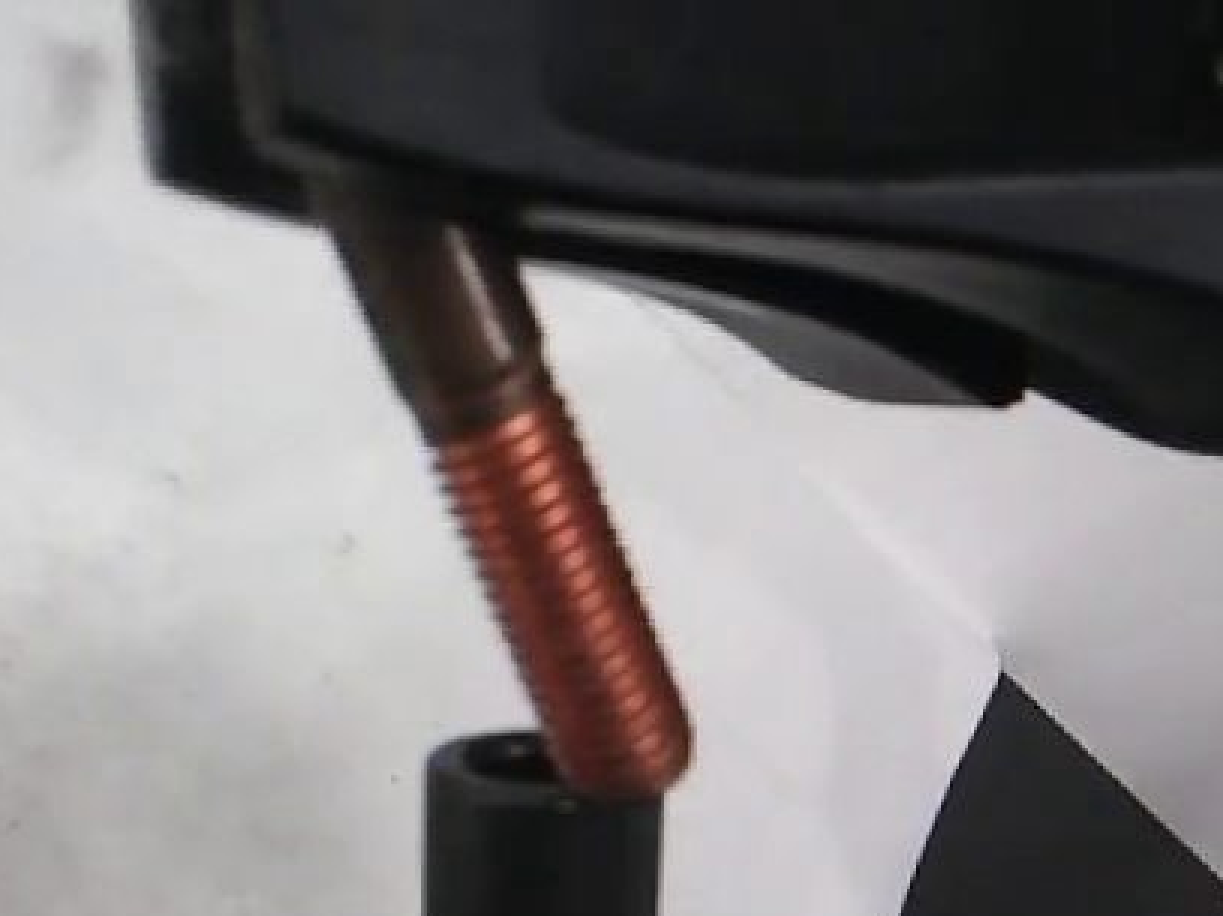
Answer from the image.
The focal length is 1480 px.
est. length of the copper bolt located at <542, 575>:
1.7 inches
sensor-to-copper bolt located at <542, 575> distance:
3.5 inches
